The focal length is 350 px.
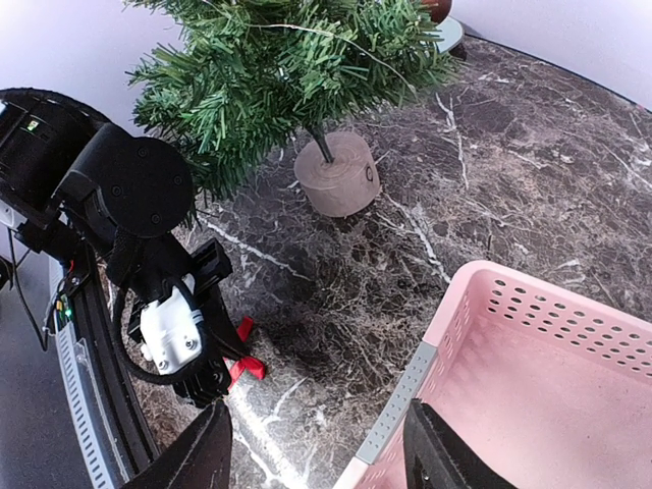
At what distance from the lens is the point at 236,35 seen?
0.496ft

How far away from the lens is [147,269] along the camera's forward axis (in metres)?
0.235

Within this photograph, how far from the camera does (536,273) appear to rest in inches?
10.49

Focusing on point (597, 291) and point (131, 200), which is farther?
point (597, 291)

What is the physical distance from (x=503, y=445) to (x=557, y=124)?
0.352 metres

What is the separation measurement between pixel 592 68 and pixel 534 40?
0.338ft

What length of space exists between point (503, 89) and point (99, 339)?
2.106 ft

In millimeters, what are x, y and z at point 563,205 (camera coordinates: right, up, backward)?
(245, 40, -285)

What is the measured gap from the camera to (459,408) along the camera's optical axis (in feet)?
0.771

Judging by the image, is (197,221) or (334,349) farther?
(197,221)

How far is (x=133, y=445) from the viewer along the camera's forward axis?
0.306 metres

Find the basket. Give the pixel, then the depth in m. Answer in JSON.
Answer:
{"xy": [550, 337], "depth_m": 0.221}

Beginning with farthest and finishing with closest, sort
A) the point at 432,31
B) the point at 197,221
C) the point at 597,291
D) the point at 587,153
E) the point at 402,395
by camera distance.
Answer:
the point at 197,221, the point at 587,153, the point at 597,291, the point at 402,395, the point at 432,31

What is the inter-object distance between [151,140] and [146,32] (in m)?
0.592

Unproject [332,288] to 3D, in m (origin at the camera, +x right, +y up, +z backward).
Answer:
(0.015, -0.041, -0.330)

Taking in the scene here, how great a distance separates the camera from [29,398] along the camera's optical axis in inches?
15.74

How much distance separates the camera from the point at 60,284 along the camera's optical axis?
1.591 ft

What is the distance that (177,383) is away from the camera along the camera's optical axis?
0.195 metres
